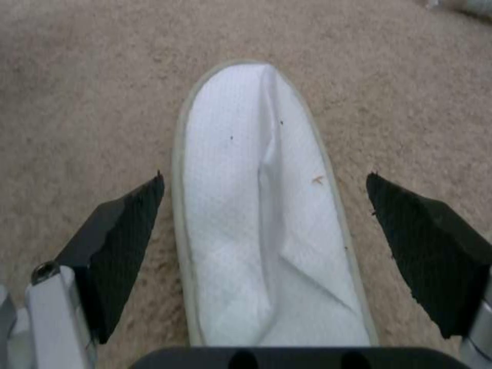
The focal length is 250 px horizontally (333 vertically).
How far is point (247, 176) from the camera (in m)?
0.15
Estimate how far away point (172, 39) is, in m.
0.27
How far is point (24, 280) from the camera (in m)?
0.14
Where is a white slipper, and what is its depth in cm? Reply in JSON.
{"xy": [270, 277], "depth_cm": 12.6}
